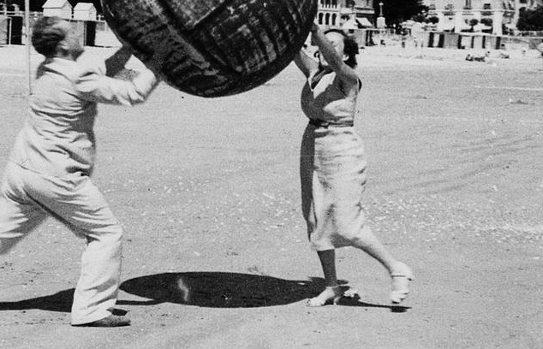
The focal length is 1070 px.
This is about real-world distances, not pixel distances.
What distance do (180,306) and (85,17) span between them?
41.4m

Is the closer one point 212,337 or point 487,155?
point 212,337

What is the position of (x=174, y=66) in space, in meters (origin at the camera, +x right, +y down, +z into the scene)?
(-0.52, -0.58, 5.68)

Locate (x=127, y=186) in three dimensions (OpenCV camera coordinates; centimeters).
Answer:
(-148, 13, 1098)

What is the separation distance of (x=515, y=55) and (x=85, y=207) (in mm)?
67066

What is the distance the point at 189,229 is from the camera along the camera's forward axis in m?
8.95

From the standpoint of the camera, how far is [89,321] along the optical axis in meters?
5.87

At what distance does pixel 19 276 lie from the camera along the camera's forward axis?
714 cm

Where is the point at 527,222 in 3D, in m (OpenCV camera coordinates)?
(2.29, 0.43, 9.78)

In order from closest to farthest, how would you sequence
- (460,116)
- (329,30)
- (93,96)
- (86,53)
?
(93,96)
(329,30)
(460,116)
(86,53)

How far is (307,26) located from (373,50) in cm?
5565

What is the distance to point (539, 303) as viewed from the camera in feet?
22.7

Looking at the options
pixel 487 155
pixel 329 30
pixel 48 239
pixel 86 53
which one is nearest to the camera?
pixel 329 30

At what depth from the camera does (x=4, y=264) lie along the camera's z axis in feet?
24.5

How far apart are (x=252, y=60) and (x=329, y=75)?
3.18 ft

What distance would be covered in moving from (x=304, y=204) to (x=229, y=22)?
1626 millimetres

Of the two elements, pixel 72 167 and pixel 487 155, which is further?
pixel 487 155

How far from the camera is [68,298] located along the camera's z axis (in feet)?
21.8

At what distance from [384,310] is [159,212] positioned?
11.5ft

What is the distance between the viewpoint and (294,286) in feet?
23.6

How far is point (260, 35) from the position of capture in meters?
5.62

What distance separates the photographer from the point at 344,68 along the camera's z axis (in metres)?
6.46

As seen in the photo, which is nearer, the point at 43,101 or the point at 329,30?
the point at 43,101
